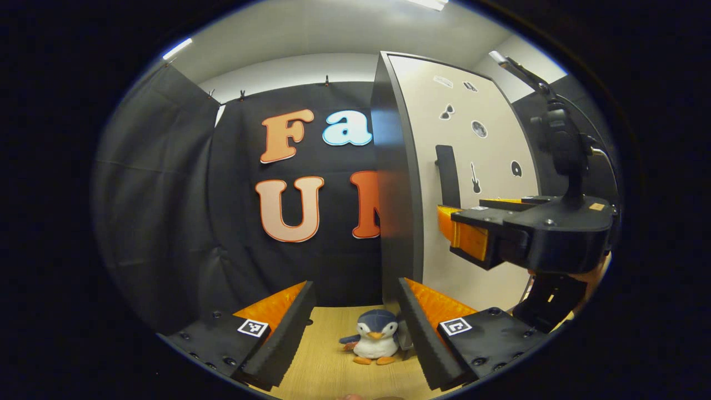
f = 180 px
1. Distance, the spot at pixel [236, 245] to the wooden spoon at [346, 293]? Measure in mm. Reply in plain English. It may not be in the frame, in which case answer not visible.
not visible
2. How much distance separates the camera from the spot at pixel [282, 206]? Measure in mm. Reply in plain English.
The camera is 723 millimetres from the spot at pixel [282, 206].
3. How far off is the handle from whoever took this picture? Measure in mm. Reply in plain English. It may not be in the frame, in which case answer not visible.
230 millimetres or so.
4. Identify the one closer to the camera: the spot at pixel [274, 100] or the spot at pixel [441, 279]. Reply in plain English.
Should be the spot at pixel [441, 279].
